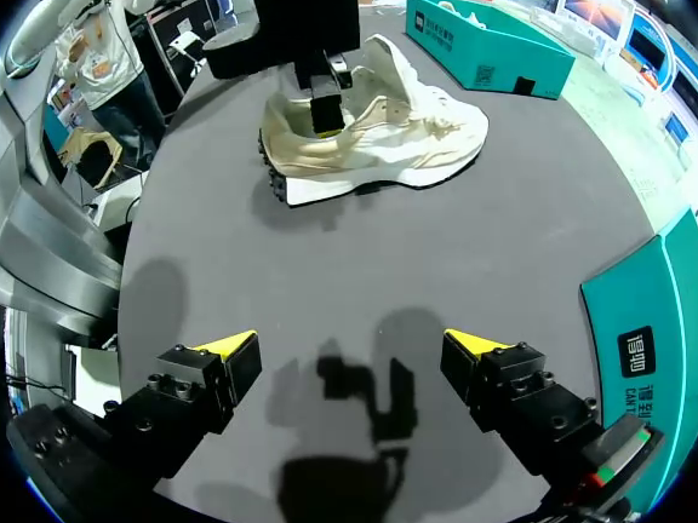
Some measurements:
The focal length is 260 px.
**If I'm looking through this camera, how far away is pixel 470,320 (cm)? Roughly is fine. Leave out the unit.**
23

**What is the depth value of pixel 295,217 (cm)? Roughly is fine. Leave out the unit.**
29

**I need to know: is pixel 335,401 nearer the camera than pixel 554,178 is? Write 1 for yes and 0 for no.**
1

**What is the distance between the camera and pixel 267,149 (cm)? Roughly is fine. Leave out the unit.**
24

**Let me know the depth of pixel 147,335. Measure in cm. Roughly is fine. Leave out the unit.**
24

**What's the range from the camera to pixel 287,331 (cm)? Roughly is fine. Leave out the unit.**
24

